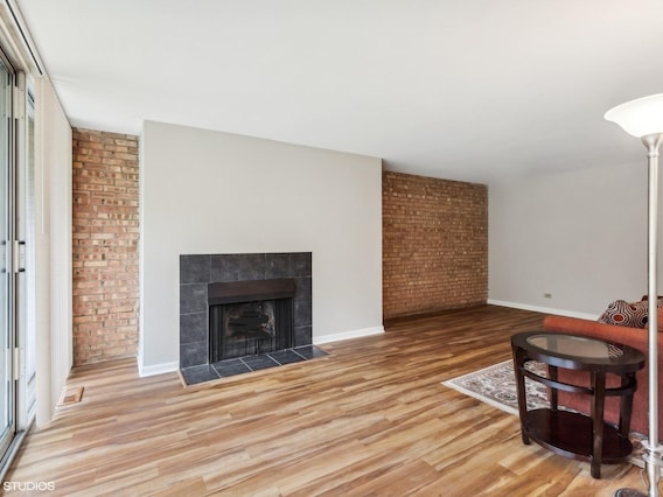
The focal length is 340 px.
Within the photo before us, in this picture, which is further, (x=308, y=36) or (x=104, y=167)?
(x=104, y=167)

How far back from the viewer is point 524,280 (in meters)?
6.36

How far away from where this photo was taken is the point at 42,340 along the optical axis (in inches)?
89.4

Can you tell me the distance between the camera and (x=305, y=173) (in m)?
4.09

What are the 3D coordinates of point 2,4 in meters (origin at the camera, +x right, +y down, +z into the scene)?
(-1.58, -1.18, 1.64)

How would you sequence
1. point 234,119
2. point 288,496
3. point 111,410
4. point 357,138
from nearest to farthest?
point 288,496 → point 111,410 → point 234,119 → point 357,138

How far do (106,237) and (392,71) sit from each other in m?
3.23

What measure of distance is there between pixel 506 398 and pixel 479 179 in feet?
14.7

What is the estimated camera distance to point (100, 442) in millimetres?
2153

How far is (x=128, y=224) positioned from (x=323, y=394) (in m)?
2.72

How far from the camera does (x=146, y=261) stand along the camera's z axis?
325 cm

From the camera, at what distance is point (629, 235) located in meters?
5.12

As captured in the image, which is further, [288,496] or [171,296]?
[171,296]

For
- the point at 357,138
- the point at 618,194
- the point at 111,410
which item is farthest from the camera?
the point at 618,194

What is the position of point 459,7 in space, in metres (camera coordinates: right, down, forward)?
(0.63, -1.19, 1.68)

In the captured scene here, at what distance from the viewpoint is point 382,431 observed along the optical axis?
7.41 ft

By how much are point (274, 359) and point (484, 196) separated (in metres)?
5.46

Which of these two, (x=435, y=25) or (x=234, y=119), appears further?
(x=234, y=119)

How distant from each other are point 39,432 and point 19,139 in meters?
1.92

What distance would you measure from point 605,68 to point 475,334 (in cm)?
332

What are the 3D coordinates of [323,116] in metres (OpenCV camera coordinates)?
(-0.07, -1.22, 3.14)

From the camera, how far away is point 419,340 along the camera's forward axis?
434cm

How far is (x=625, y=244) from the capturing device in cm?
517
